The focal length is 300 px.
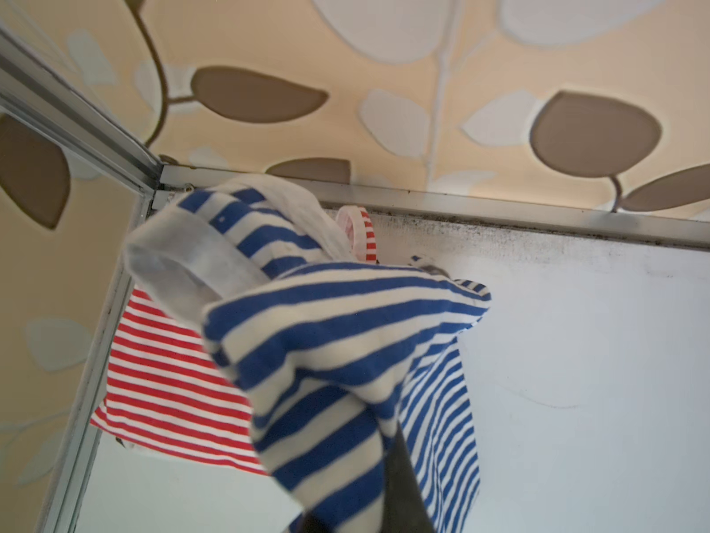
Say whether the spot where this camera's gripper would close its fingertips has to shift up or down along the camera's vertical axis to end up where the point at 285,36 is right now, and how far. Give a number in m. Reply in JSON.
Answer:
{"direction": "up", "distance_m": 0.179}

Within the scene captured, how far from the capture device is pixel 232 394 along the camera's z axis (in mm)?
236

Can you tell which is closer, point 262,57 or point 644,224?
point 262,57

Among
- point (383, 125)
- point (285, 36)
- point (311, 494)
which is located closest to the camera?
point (311, 494)

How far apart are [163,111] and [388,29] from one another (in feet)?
0.703

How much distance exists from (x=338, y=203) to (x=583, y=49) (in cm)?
22.3

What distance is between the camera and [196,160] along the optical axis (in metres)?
0.338

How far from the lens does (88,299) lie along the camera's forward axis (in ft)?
1.077

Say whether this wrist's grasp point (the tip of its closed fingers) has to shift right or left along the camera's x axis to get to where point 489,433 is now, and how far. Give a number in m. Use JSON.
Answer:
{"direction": "right", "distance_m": 0.112}

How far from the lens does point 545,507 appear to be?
23.3 centimetres

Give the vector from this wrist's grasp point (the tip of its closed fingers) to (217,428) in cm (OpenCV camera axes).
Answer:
(-10.8, 6.4, 13.7)

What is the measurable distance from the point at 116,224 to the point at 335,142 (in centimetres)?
27.4

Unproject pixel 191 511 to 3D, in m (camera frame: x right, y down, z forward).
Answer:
(-0.138, 0.194, 0.257)

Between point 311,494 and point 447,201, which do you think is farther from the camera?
point 447,201

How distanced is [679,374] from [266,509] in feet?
1.210

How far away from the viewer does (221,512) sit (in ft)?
0.835

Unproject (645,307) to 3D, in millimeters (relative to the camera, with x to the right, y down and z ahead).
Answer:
(265, 34, 260)

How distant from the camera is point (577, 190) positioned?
0.274 metres

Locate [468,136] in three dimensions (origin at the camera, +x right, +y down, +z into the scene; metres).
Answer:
(0.089, -0.095, 0.230)

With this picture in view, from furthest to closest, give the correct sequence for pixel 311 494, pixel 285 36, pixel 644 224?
pixel 644 224 > pixel 285 36 > pixel 311 494

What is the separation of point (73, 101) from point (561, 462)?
1.643ft

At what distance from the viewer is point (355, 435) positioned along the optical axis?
7.5 centimetres

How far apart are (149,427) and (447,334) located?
0.246 metres

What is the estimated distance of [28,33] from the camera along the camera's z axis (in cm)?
21.3

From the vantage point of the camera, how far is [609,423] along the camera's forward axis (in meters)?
0.242

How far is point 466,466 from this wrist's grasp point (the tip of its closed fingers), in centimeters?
17.9

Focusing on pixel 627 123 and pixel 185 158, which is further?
pixel 185 158
